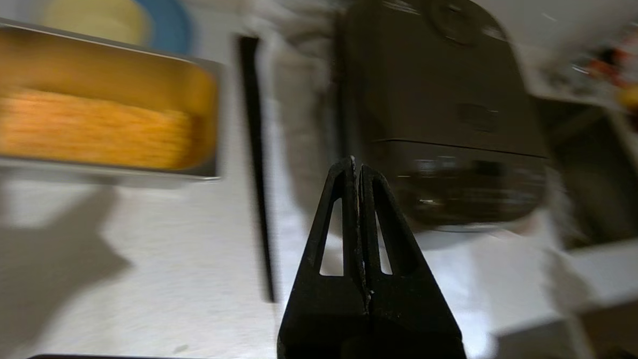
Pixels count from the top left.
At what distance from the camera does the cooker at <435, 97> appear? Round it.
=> 16 inches
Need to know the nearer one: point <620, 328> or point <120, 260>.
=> Point <120, 260>
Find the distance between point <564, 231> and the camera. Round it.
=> 27 inches
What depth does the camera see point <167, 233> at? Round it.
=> 16 inches
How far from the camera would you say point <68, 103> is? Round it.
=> 16 inches
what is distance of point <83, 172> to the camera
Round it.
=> 14 inches
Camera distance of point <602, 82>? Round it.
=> 35 inches
